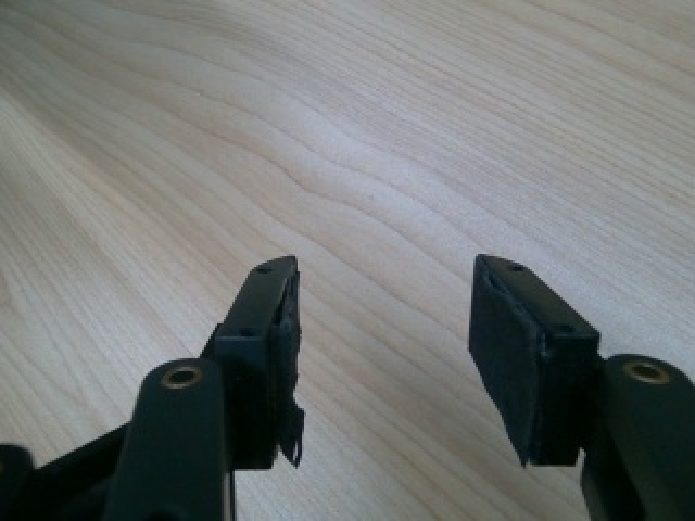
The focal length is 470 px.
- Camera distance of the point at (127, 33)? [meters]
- 0.223 m
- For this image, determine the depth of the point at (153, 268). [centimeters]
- 17.4 cm
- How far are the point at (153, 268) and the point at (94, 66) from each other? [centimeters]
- 11.3 cm
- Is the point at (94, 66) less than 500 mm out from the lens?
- Yes
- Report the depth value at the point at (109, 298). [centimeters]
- 17.2 cm
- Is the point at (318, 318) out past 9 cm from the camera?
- Yes
